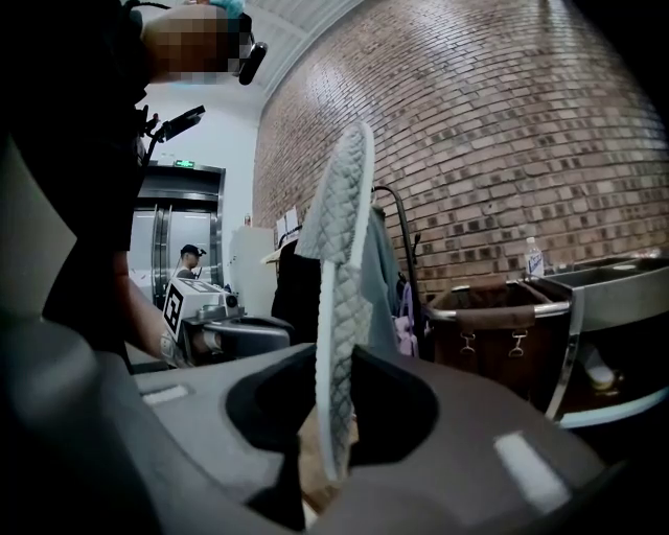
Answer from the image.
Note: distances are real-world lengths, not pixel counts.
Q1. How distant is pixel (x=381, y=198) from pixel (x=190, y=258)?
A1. roughly 6.4 ft

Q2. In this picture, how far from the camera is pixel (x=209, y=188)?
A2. roughly 6.8 ft

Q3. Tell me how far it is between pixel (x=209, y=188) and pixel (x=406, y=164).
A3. roughly 9.7 ft

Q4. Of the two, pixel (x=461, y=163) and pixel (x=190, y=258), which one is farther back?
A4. pixel (x=190, y=258)

